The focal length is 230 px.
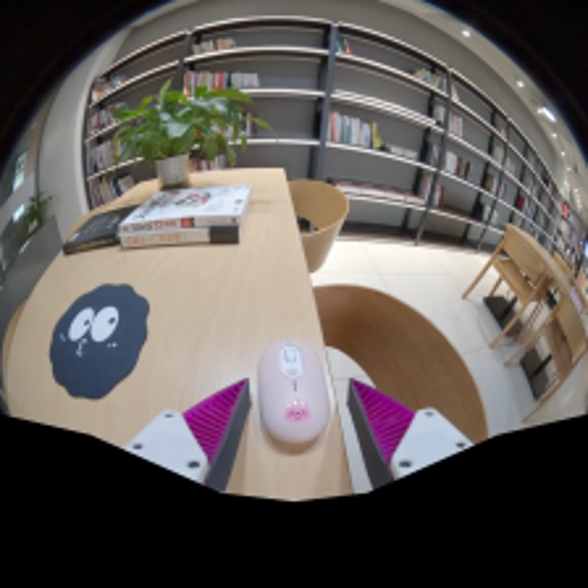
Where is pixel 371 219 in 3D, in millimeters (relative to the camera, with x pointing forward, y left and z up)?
(2242, -810, 781)

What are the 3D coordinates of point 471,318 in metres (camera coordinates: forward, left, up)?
(1.385, -1.378, -0.200)

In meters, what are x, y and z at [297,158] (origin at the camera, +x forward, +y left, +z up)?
(1.789, -0.030, 1.191)

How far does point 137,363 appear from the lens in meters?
0.206

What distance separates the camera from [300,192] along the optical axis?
0.843m

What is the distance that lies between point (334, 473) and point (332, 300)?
28.6 centimetres

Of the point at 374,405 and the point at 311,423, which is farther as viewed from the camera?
the point at 311,423

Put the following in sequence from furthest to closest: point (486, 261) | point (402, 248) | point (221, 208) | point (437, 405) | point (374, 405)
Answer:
point (486, 261) > point (402, 248) > point (221, 208) > point (437, 405) > point (374, 405)

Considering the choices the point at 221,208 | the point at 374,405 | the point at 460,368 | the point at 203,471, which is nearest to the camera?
the point at 203,471

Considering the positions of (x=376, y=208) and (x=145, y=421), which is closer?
(x=145, y=421)

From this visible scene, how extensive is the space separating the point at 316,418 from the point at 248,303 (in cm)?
17.6

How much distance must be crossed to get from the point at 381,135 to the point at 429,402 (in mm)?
2180

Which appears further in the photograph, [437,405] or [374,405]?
[437,405]

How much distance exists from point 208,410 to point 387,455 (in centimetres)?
9.3

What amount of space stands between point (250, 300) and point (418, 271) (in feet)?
6.143

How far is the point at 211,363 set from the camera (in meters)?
0.223

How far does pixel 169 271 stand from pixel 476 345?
175.3 centimetres

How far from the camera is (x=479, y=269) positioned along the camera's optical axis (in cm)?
199.0

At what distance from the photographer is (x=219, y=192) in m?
0.463

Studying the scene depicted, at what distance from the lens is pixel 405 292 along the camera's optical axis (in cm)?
155.5

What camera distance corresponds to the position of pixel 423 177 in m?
1.810

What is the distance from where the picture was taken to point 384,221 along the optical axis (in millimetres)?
2272

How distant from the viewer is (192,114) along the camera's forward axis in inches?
15.87
